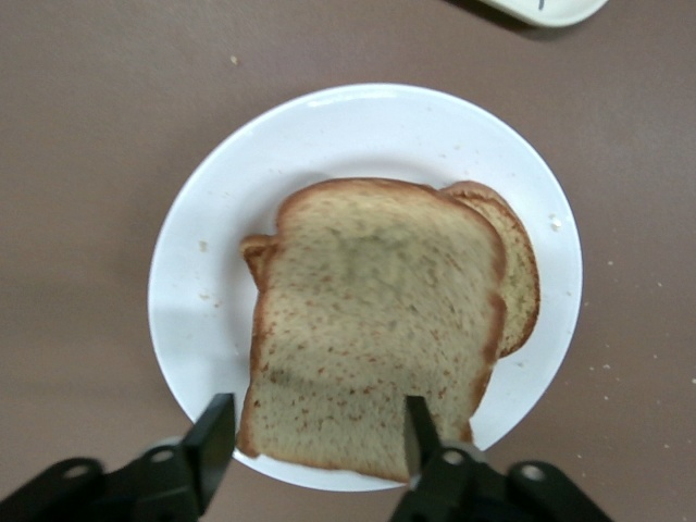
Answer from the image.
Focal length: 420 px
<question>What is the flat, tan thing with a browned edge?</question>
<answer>It is a slice of bread.</answer>
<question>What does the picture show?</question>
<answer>Slices of bread are stacked on a round white plate on a brown surface, with a black gripper's jaws at the bottom edge.</answer>
<question>What's the distance from my viewpoint to the surface at [356, 487]? Round it.</question>
<answer>10 inches.</answer>
<question>If I drew a straight line from the surface at [510, 319] to the surface at [230, 422], how long would it be? Round it.</question>
<answer>6 inches.</answer>
<question>distance between the point at [206, 273] and the surface at [84, 465]? Round it.</question>
<answer>4 inches.</answer>
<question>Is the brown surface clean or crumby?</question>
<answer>Crumby, on the right side</answer>
<question>In this photo, does the point at [206, 273] lie less than 12 inches from the point the shot was taken from? Return a boolean.</question>
<answer>True</answer>
